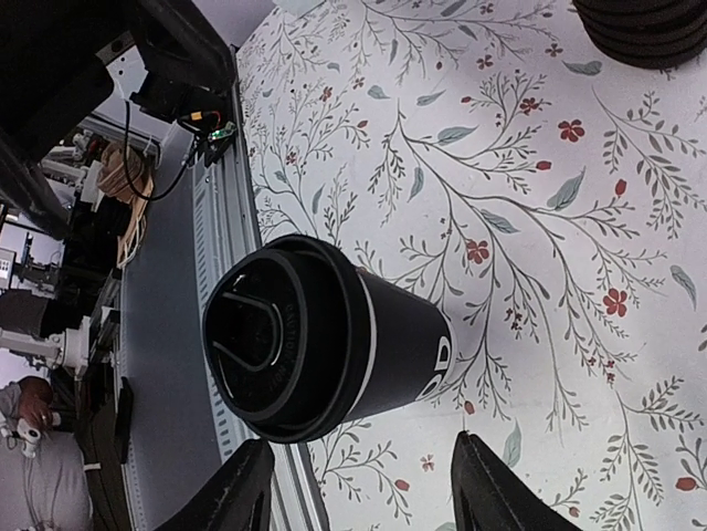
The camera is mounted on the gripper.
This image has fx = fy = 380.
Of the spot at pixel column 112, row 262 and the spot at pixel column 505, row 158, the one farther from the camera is the spot at pixel column 112, row 262.
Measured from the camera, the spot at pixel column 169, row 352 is 48 cm away.
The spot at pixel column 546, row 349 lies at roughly 18 cm from the camera.
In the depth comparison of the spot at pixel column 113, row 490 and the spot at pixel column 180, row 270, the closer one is the spot at pixel column 180, row 270.
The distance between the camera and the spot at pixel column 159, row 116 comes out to 47 cm.
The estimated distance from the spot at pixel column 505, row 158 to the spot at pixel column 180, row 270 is 46 cm.
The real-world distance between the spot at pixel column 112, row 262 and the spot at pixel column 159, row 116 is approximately 376 cm.
